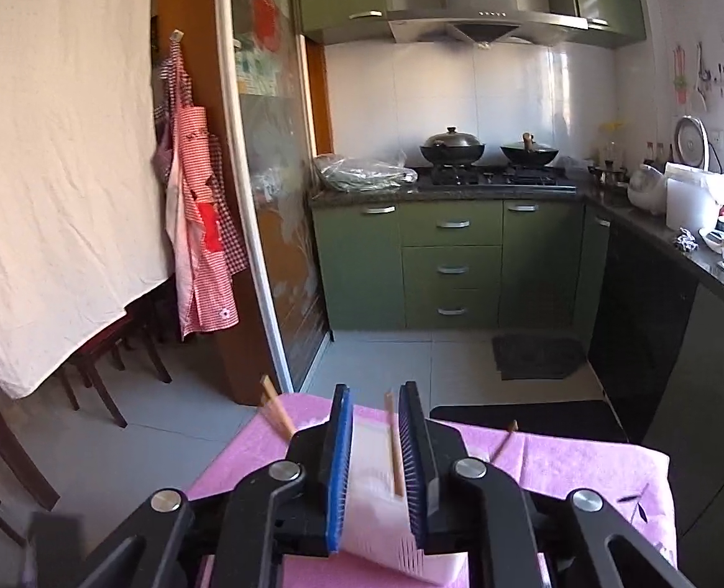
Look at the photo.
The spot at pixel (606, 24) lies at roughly 121.6 cm from the camera.
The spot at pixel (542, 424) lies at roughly 133.0 cm from the camera.
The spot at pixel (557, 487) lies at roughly 36.7 cm from the camera.
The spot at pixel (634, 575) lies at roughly 4.2 cm from the camera.
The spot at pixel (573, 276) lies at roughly 165.9 cm from the camera.
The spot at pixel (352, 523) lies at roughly 28.8 cm from the camera.
